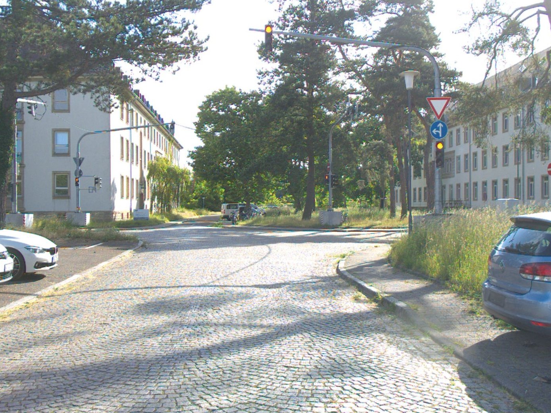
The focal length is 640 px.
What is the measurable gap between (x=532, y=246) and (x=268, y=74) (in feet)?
149

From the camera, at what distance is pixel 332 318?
888 centimetres

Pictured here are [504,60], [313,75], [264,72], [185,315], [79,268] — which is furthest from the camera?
[264,72]

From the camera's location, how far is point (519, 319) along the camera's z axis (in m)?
6.94

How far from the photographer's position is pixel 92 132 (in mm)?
53640

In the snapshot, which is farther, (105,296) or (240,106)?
(240,106)

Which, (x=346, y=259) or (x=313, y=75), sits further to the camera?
(x=313, y=75)

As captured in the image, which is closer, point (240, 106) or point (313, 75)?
point (313, 75)

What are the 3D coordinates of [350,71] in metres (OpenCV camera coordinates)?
(5.18, -8.96, 44.39)

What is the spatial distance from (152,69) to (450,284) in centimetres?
1933

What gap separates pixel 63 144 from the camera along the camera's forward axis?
53.9m

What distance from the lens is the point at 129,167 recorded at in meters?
63.0

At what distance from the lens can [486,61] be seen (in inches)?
1041

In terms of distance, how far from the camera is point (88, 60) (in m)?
24.1

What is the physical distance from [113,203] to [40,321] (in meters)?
47.3

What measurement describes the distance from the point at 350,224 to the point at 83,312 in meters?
34.7

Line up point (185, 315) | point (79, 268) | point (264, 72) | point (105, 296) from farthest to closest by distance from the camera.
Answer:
point (264, 72) > point (79, 268) > point (105, 296) > point (185, 315)

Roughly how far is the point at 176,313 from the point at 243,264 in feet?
24.7

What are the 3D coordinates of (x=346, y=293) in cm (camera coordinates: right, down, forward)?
(128, 151, 1157)

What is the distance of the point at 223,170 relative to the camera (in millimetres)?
62315

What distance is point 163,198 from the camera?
73.6 meters

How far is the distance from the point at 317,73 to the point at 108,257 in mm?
30511

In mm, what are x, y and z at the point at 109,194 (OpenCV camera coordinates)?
(-14142, -946, 53777)
